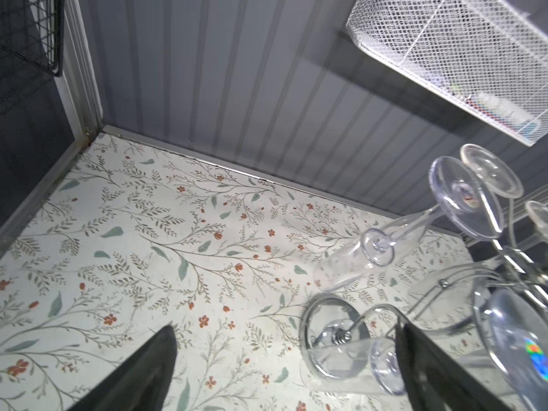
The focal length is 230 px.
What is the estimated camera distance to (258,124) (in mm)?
541

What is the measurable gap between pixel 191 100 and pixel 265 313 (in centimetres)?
43.5

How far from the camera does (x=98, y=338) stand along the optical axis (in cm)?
32.7

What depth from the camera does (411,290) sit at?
56.5cm

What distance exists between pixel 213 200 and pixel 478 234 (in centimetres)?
45.5

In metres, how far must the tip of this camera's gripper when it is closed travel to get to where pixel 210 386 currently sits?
0.325

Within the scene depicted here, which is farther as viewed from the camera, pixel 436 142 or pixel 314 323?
pixel 436 142

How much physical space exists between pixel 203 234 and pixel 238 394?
257 millimetres

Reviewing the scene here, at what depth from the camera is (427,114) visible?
498 millimetres

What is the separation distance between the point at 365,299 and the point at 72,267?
539 millimetres

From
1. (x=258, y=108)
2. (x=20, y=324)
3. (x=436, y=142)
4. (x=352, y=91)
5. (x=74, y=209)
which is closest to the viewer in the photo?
(x=20, y=324)

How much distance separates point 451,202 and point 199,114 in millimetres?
508

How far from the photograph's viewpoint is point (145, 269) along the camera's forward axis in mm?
396

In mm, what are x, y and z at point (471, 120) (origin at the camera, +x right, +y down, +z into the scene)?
(454, -182, 501)

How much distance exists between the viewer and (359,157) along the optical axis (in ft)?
1.960

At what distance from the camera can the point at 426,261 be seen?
0.647 metres

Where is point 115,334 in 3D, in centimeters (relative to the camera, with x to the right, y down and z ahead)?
(-22.1, 17.0, 33.6)

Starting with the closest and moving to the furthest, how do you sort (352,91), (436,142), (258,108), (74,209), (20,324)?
(20,324) < (74,209) < (352,91) < (258,108) < (436,142)

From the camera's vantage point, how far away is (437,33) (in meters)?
0.296

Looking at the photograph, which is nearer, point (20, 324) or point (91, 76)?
point (20, 324)

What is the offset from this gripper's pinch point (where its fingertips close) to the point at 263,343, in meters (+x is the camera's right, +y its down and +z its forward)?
(-0.022, 0.167, 0.296)

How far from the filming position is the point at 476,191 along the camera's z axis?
181 millimetres

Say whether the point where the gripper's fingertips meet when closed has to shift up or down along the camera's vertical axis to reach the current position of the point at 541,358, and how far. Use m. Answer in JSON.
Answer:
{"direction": "down", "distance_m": 0.032}

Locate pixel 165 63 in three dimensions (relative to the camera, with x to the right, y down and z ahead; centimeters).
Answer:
(-20.7, -25.5, 45.5)

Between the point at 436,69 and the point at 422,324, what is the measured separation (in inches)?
19.71

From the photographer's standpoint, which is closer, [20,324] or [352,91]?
[20,324]

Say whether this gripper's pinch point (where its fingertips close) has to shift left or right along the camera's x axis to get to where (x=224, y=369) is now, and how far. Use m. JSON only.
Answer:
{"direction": "left", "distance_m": 0.079}
